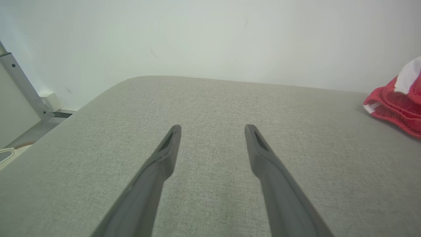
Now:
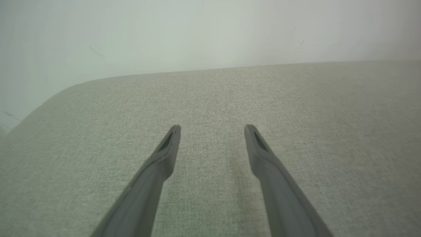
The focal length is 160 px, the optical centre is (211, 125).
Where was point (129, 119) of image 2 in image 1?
[186, 104]
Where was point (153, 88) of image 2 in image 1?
[200, 87]
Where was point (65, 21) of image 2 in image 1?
[137, 28]
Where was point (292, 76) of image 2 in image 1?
[305, 95]
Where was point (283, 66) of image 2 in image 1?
[300, 87]
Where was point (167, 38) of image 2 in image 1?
[210, 52]
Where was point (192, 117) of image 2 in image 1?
[229, 109]
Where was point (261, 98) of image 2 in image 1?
[278, 105]
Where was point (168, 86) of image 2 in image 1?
[211, 88]
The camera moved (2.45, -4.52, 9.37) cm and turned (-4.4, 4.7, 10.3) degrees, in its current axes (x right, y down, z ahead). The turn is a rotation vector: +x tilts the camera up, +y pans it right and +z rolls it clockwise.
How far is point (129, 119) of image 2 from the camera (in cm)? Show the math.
In image 1: (186, 104)
Lens distortion: small
Corrected for the turn = (186, 104) rotated by (4.4, -4.7, -10.3) degrees = (167, 97)
Shift in x = 167 - 129 = 38 px
Pixels from centre = 167 - 211 = -44 px
Depth = (focal length * move right - pixels from centre * move ahead) / shift = (160 * 2.45 - (-44) * 9.37) / 38 = (392 - (-412.28)) / 38 = 804.28 / 38 = 21.2 cm
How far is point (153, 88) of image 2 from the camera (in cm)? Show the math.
In image 1: (200, 87)
Lens distortion: small
Corrected for the turn = (200, 87) rotated by (4.4, -4.7, -10.3) degrees = (178, 77)
Shift in x = 178 - 153 = 25 px
Pixels from centre = 178 - 211 = -33 px
Depth = (focal length * move right - pixels from centre * move ahead) / shift = (160 * 2.45 - (-33) * 9.37) / 25 = (392 - (-309.21)) / 25 = 701.21 / 25 = 28.0 cm
